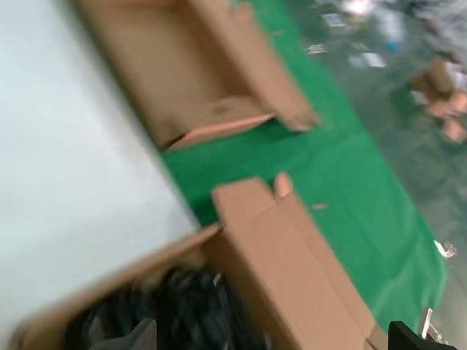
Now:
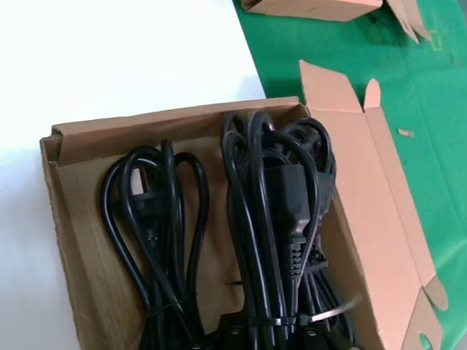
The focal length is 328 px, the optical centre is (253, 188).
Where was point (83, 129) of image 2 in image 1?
[46, 320]
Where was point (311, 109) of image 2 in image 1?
[231, 226]
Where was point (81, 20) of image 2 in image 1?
[24, 208]
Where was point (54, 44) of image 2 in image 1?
[3, 238]
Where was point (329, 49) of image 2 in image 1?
[239, 157]
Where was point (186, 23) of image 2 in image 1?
[114, 179]
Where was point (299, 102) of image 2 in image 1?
[220, 227]
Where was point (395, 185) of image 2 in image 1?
[321, 255]
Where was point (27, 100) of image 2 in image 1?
out of view
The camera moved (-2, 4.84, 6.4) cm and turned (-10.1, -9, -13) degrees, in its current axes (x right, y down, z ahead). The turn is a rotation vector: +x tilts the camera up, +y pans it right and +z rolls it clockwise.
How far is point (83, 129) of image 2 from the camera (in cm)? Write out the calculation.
Same point in image 1: (46, 320)
Lens distortion: small
Without the rotation = (46, 320) rotated by (10.1, 9, 13) degrees = (103, 211)
Shift in y = 211 − 129 = 82 px
Pixels from centre = 211 − 188 = 23 px
Depth = (focal length × move down − pixels from centre × move ahead) ÷ shift = (328 × 4.84 − 23 × 6.4) ÷ 82 = (1587.52 − 147.2) ÷ 82 = 1440.32 ÷ 82 = 17.6 cm
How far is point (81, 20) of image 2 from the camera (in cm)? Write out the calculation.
Same point in image 1: (24, 208)
Lens distortion: small
Without the rotation = (24, 208) rotated by (10.1, 9, 13) degrees = (98, 108)
Shift in y = 108 − 20 = 88 px
Pixels from centre = 108 − 188 = -80 px
Depth = (focal length × move down − pixels from centre × move ahead) ÷ shift = (328 × 4.84 − (-80) × 6.4) ÷ 88 = (1587.52 − (-512)) ÷ 88 = 2099.52 ÷ 88 = 23.9 cm
